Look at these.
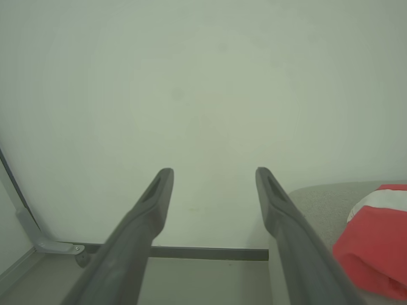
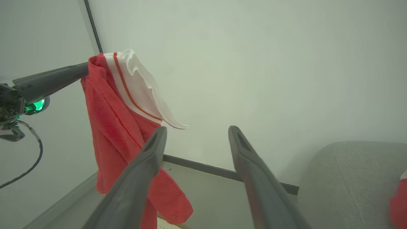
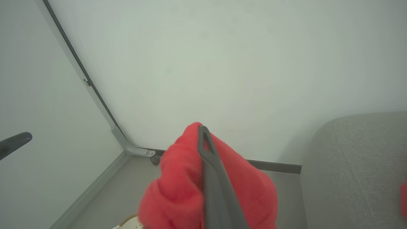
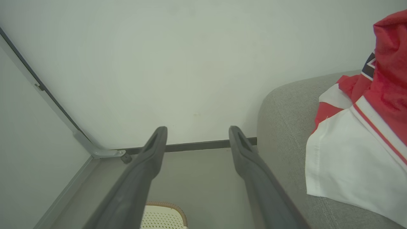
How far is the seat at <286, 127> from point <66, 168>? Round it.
0.94 m

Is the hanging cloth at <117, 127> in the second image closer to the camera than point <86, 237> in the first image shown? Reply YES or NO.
YES

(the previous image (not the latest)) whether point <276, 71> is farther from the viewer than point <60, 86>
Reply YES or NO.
NO

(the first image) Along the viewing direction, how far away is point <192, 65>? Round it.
0.50 m

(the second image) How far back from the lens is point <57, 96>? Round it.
0.60 m

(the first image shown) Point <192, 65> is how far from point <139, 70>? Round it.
0.14 m

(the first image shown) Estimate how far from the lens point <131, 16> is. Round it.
0.48 m

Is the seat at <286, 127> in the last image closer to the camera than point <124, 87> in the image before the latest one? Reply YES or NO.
YES

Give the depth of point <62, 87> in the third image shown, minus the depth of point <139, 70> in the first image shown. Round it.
0.10 m

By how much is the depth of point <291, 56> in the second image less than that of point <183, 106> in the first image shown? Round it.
0.11 m

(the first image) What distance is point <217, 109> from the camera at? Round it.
0.52 m

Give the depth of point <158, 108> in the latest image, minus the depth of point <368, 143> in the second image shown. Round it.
0.28 m

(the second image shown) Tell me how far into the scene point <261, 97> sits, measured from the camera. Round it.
0.52 m

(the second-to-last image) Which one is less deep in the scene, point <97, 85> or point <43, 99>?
point <43, 99>

